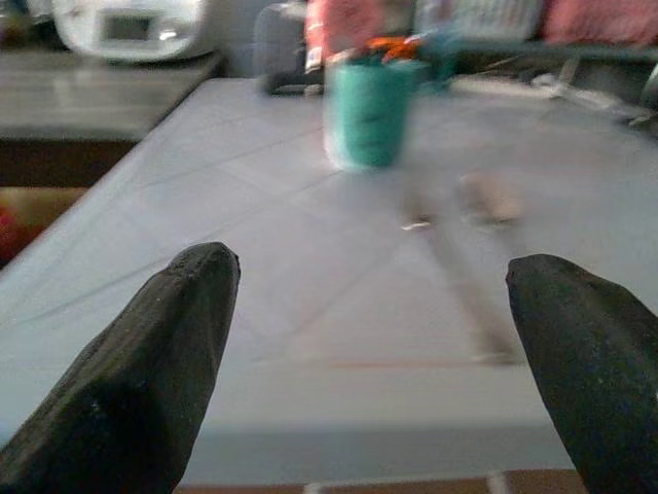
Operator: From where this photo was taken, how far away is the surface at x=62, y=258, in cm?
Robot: 25.5 cm
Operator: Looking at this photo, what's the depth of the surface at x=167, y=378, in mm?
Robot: 63 mm
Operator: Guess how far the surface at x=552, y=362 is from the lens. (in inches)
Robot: 3.2 in
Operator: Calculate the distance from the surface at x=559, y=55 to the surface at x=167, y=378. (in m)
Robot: 0.999 m
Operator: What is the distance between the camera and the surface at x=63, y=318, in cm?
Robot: 20.9 cm
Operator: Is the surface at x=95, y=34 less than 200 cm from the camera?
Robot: yes
